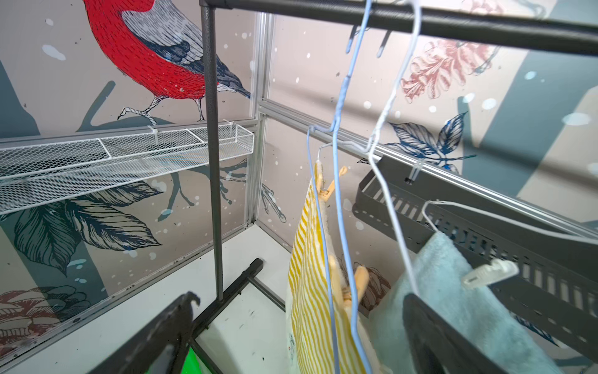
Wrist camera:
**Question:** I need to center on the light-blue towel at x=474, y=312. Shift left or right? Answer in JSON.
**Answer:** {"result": "right"}

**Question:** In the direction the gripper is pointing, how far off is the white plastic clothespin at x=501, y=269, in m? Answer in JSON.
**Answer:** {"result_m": 0.089}

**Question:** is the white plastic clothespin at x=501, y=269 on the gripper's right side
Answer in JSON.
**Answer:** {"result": true}

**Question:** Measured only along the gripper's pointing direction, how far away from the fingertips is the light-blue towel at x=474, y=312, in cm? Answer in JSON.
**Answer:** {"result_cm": 9.2}

